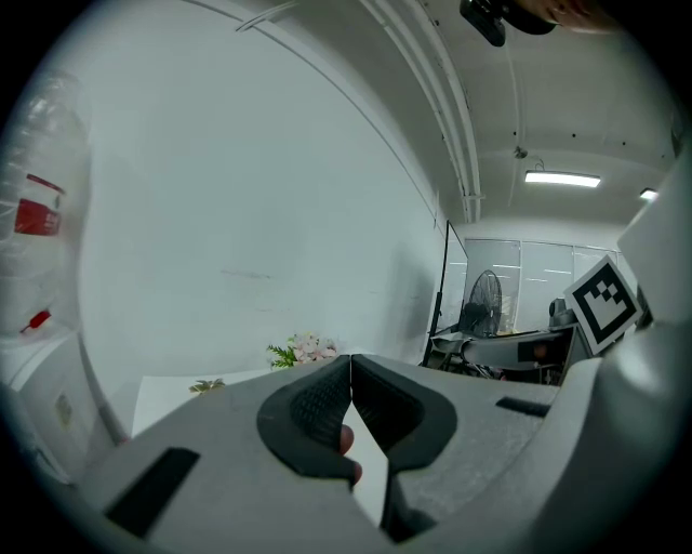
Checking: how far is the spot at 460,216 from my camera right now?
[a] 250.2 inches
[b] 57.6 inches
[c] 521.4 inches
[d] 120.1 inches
d
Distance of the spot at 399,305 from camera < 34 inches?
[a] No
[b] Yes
a
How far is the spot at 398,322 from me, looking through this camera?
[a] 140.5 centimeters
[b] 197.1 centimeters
a
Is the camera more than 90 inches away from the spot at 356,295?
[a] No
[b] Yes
a
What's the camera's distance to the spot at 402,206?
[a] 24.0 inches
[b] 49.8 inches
b
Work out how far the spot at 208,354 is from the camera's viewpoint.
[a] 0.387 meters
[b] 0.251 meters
a
